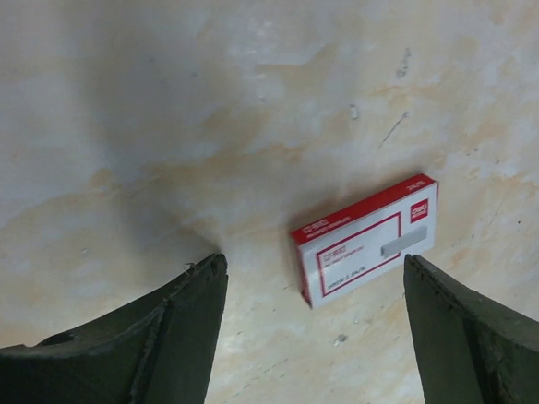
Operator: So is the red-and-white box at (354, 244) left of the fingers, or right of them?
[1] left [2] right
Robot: 2
